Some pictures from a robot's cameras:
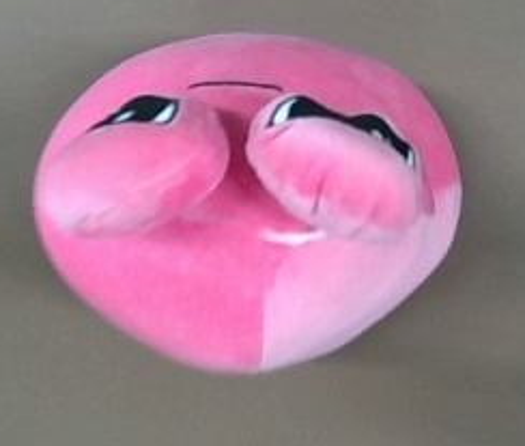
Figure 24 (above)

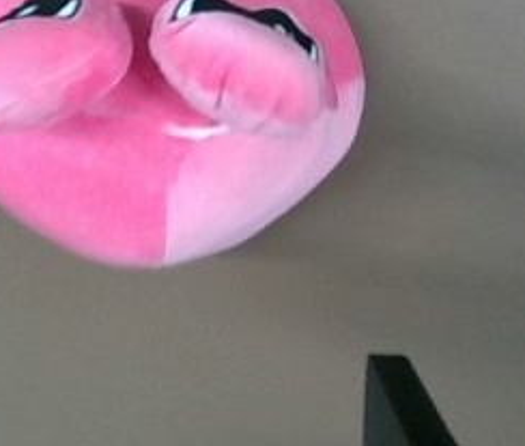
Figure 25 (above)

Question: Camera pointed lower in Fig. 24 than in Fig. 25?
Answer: no

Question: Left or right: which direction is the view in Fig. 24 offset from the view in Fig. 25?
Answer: left

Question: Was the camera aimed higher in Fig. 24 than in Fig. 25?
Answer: yes

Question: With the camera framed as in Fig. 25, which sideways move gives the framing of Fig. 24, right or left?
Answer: left

